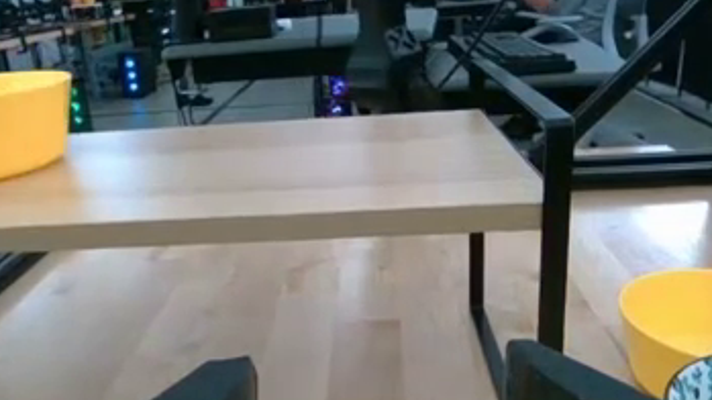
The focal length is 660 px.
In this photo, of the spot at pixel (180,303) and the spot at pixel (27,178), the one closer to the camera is the spot at pixel (27,178).
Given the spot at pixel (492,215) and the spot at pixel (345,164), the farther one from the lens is the spot at pixel (345,164).
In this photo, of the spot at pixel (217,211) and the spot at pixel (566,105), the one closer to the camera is the spot at pixel (217,211).
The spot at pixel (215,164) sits 0.363 m from the camera.
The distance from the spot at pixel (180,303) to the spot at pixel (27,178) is 0.215 m.
